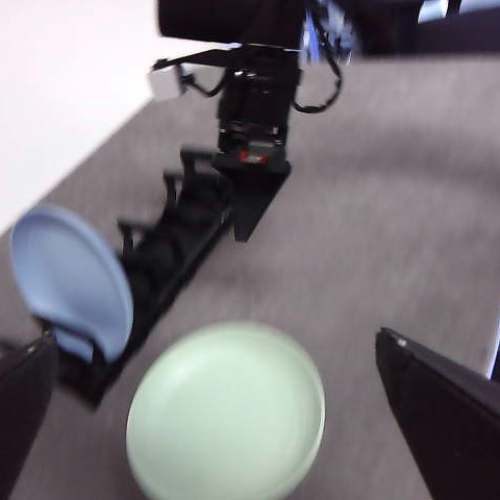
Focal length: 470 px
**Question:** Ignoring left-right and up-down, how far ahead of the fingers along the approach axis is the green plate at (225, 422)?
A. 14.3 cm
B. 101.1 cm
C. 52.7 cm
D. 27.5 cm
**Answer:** D.

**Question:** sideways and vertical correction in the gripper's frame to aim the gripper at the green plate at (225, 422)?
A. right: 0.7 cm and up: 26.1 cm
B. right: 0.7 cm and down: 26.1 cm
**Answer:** B.

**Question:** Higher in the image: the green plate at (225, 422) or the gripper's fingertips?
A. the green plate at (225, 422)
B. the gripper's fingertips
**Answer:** B.

